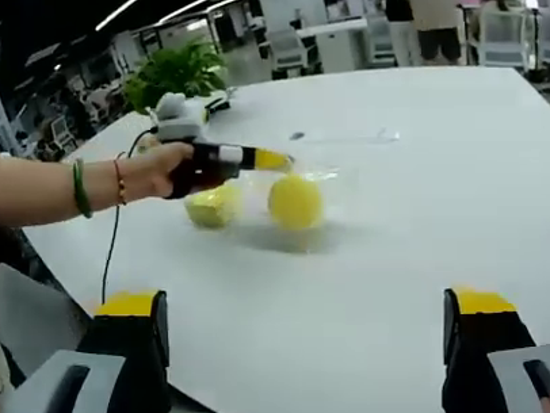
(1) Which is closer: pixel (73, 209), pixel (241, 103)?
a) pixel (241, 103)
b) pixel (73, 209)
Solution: b
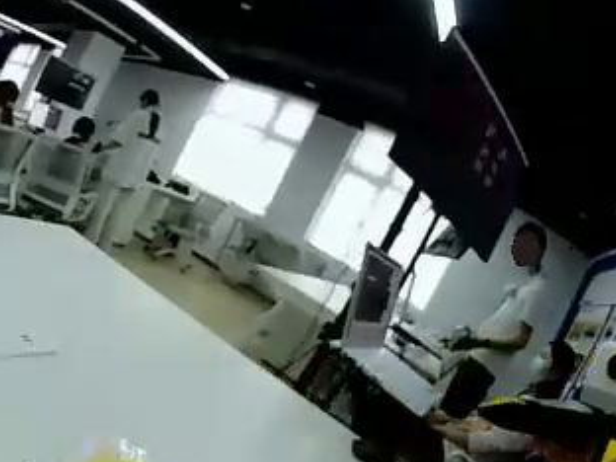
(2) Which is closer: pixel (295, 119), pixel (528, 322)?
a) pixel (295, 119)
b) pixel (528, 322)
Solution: b
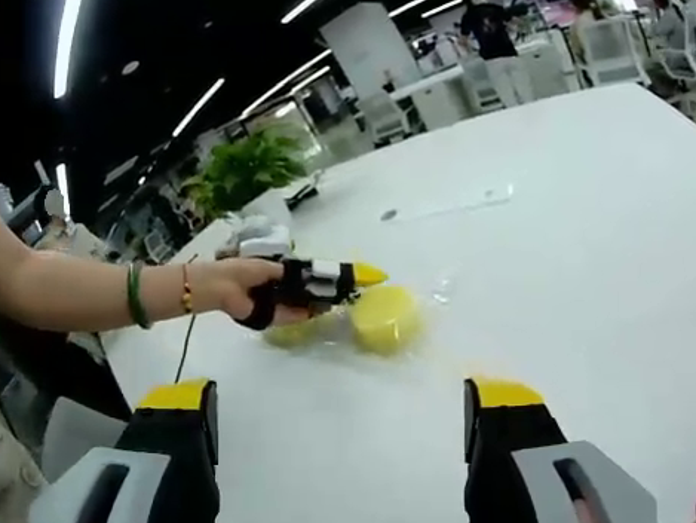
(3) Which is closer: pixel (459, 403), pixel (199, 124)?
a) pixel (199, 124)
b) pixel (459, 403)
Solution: b
